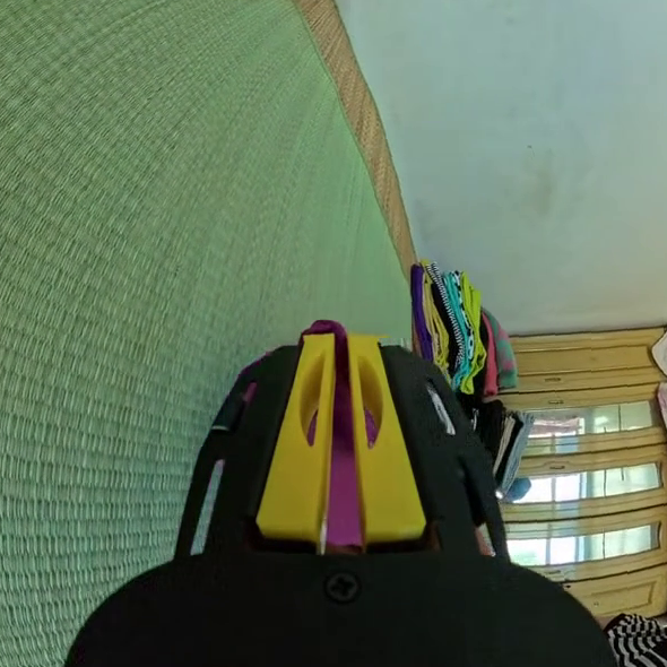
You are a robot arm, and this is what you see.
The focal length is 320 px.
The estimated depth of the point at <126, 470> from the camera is 14.0 centimetres.
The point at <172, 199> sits 18.8 centimetres from the camera.
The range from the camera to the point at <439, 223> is 120.6 centimetres.
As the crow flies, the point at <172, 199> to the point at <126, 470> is 16.9 centimetres.
